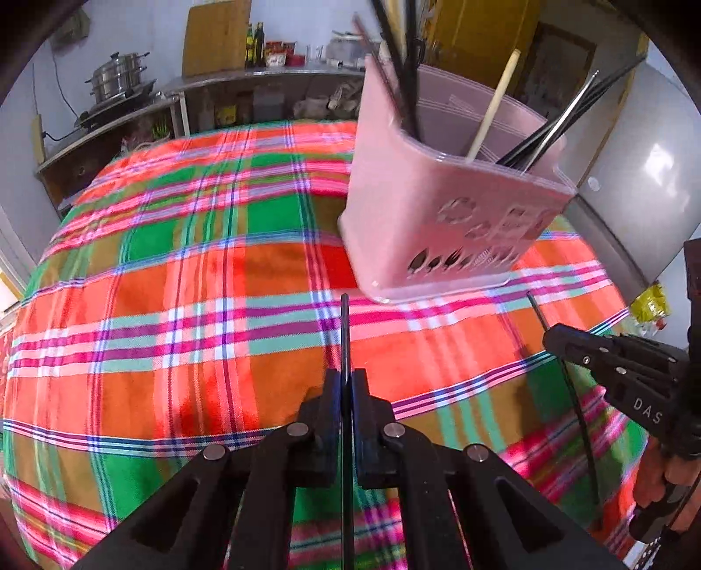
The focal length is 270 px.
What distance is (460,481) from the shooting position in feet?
0.201

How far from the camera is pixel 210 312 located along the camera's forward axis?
15.4 centimetres

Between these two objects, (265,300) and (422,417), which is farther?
(265,300)

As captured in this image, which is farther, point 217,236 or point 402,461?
point 217,236

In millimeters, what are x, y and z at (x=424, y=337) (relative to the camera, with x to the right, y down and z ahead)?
(50, 20, 169)

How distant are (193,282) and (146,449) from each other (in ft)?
0.372

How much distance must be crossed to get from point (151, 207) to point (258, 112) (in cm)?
126.1

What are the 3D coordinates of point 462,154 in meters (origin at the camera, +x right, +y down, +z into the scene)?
(0.071, -0.094, 0.137)

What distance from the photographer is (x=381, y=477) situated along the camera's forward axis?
0.216 ft

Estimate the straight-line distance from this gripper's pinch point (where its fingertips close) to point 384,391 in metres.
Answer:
0.030

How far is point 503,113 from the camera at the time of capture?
0.152 m

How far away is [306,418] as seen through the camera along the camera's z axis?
88mm

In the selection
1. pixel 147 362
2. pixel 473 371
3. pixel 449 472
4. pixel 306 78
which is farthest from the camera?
pixel 306 78

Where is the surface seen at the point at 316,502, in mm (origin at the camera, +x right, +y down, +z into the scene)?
(-16, 98, 109)

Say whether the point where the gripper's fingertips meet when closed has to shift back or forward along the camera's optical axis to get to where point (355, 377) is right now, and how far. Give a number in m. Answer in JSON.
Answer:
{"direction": "back", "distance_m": 0.025}

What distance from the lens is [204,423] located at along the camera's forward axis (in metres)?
0.120

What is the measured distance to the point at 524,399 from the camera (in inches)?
5.99

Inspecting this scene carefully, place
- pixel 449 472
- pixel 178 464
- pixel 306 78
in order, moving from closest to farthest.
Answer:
pixel 449 472
pixel 178 464
pixel 306 78

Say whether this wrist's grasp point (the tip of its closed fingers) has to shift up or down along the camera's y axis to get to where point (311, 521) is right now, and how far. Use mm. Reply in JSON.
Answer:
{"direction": "down", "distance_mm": 73}

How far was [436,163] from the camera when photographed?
0.096 meters

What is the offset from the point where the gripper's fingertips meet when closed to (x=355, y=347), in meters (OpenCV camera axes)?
(0.005, -0.011, 0.028)

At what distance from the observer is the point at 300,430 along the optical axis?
0.078 m

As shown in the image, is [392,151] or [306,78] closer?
[392,151]

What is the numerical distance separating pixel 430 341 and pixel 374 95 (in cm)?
15.2

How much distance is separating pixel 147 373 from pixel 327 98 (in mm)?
1541

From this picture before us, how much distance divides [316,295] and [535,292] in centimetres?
20.2

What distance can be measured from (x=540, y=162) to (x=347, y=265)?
0.180m
